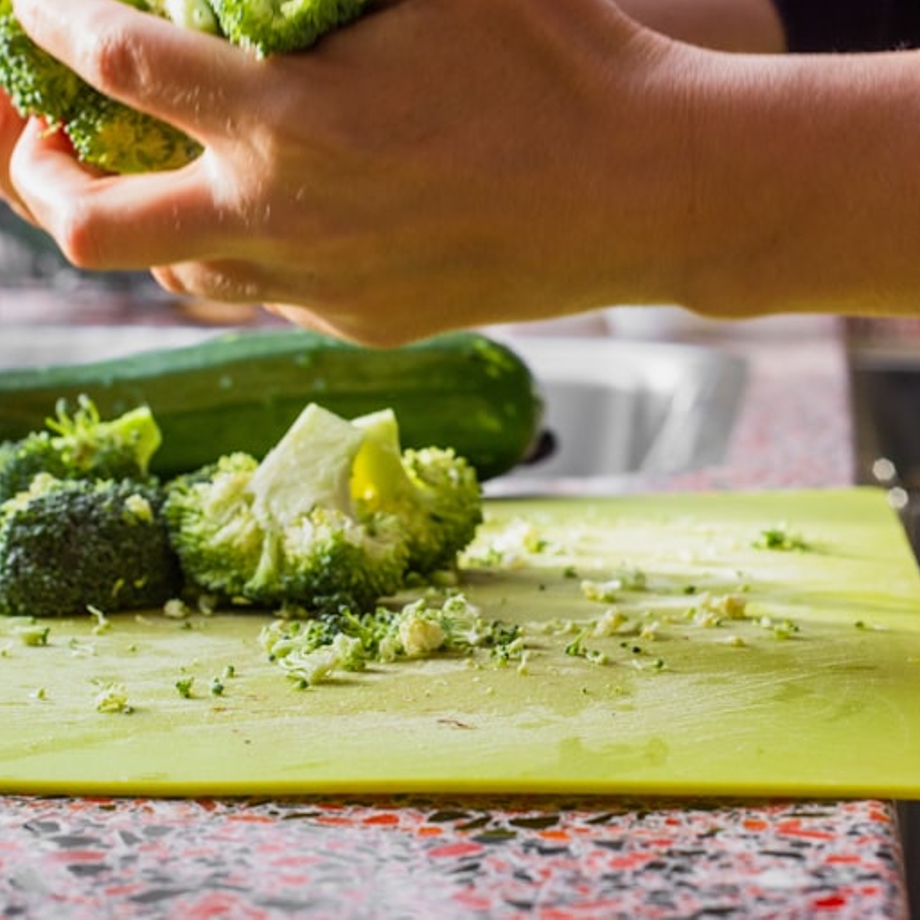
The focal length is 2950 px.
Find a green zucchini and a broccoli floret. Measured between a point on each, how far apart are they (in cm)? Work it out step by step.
Green zucchini: pixel (185, 405), depth: about 83.1 cm
Broccoli floret: pixel (317, 520), depth: about 69.6 cm
Offset across the image: about 5.5 cm
Depth offset = 83.1 - 69.6 = 13.5 cm
Total distance = sqrt(offset across the image^2 + depth offset^2) = sqrt(5.5^2 + 13.5^2) = 14.6 cm
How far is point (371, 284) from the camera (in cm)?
63.2
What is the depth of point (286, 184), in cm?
61.4
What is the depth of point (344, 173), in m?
0.611
